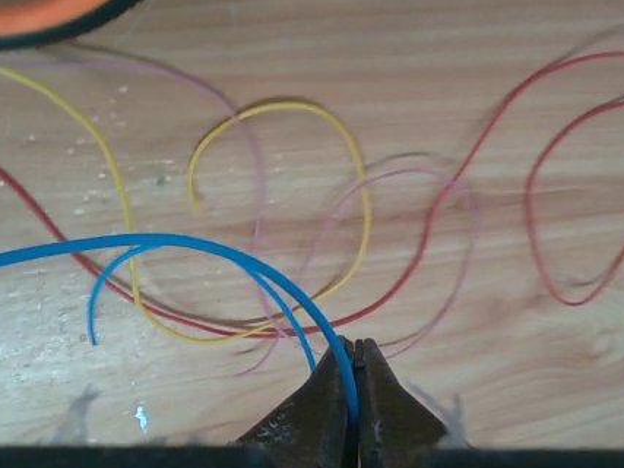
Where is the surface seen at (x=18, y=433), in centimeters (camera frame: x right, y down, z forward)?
(-11.6, 7.9, 22.7)

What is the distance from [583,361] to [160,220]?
0.23m

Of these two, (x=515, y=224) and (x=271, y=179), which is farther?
(x=515, y=224)

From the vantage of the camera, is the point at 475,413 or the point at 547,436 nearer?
the point at 475,413

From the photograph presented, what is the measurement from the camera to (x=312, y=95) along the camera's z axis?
8.22 inches

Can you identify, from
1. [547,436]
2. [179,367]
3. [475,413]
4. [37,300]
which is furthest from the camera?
[547,436]

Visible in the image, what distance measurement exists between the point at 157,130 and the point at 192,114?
0.01 meters

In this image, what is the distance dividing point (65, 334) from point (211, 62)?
0.11 metres

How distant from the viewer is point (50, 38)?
0.17 m

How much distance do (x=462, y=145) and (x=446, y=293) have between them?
6.8cm

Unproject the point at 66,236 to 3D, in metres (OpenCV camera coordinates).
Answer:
(-0.085, 0.001, 0.205)

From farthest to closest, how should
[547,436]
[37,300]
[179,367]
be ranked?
[547,436] → [179,367] → [37,300]

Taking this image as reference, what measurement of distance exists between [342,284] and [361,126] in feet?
0.22

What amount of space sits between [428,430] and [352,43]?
15.6 centimetres

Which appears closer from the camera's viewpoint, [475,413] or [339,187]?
[339,187]

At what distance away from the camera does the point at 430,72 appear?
217 mm

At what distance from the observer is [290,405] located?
0.313ft

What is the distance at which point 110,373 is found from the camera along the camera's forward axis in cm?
22.8

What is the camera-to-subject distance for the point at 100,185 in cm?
20.2

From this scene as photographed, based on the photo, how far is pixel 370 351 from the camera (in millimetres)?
129

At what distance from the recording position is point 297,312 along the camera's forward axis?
0.24 m

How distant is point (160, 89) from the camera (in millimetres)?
195

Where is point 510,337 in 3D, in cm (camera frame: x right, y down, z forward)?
(10.1, 5.2, 27.8)
